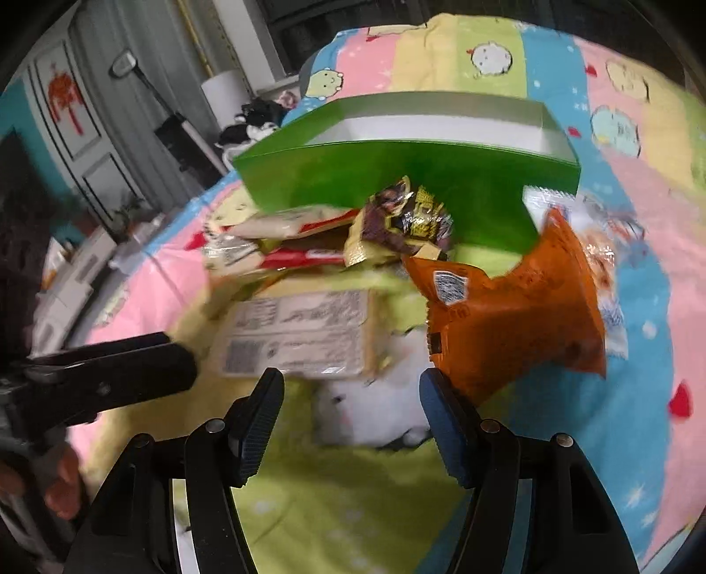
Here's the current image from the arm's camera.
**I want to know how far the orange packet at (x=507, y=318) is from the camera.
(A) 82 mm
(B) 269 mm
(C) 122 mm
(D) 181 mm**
(A) 82 mm

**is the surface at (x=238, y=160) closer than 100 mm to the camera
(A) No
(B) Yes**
(A) No

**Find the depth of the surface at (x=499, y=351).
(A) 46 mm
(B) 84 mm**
(B) 84 mm

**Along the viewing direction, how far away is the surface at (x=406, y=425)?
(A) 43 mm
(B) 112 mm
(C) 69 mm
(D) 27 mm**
(B) 112 mm

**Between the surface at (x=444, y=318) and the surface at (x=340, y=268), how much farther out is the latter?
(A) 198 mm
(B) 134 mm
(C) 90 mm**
(C) 90 mm

